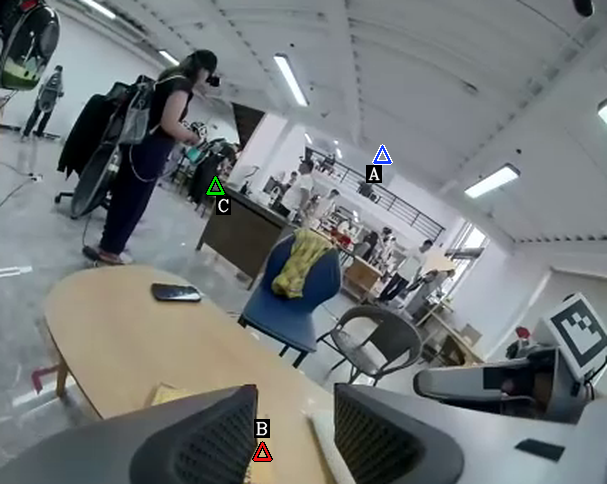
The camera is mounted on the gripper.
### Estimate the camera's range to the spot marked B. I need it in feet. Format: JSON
{"value_ft": 0.9}

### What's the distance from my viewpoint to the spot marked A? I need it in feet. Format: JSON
{"value_ft": 13.0}

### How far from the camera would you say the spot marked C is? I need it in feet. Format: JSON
{"value_ft": 12.2}

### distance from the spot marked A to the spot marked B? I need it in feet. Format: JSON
{"value_ft": 14.8}

